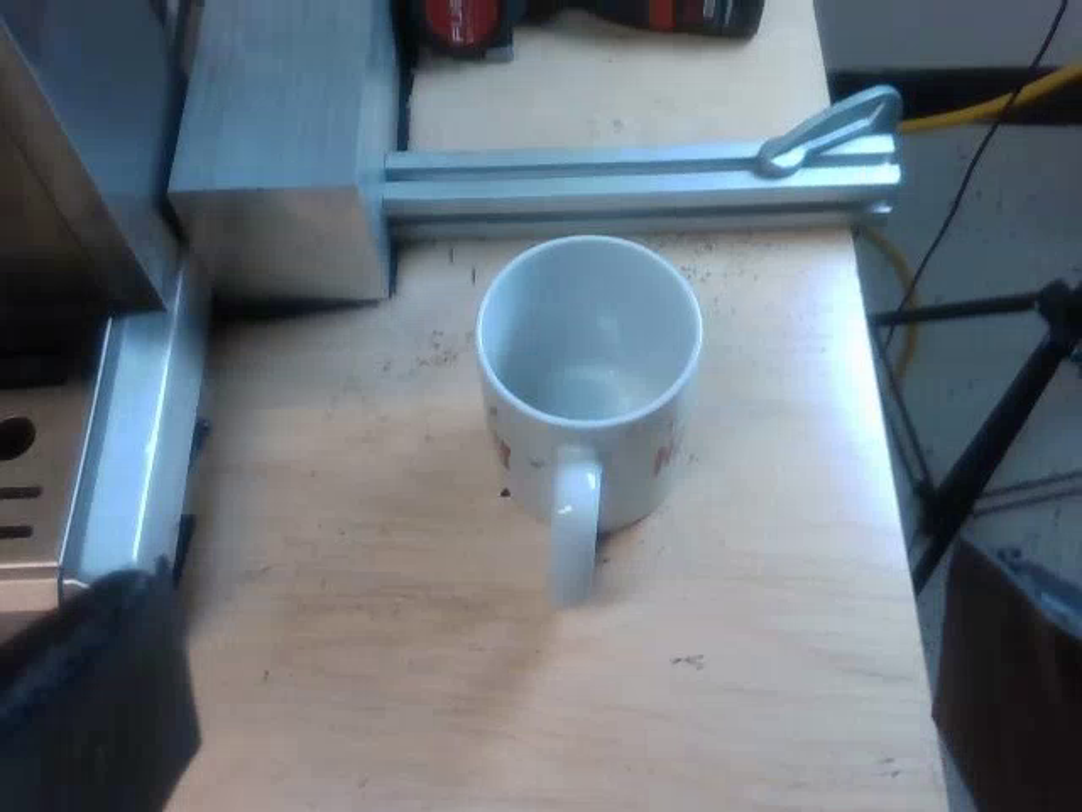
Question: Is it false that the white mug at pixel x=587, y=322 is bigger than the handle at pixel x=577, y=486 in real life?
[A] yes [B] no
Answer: B

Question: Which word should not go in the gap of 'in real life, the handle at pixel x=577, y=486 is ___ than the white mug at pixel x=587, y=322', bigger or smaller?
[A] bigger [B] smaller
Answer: A

